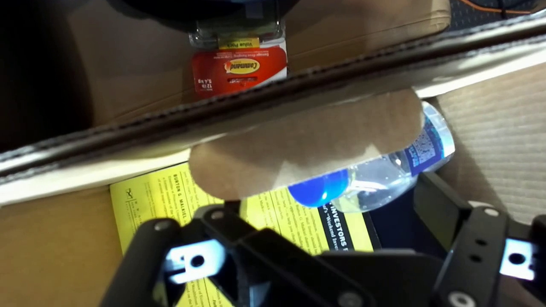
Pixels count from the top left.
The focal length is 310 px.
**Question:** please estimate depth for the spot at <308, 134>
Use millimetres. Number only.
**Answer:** 118

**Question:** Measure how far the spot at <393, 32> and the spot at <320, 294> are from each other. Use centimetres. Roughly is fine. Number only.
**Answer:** 40

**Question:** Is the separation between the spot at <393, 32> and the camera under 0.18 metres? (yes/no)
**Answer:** No.

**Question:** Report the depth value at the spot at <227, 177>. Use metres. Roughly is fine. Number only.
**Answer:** 0.12

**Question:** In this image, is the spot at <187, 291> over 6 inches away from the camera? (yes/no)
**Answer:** Yes.

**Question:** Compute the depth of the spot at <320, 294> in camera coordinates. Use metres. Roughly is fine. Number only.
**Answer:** 0.07

